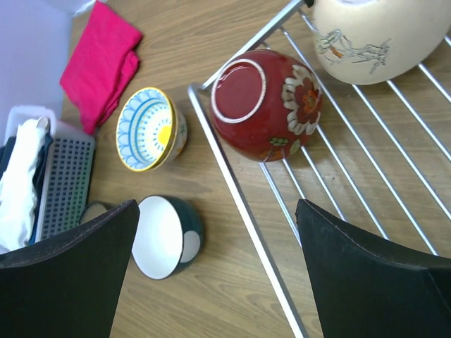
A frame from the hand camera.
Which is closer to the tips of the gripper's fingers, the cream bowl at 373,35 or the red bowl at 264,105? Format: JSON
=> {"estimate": "red bowl"}
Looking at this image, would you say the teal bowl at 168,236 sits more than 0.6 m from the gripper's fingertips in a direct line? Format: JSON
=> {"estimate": false}
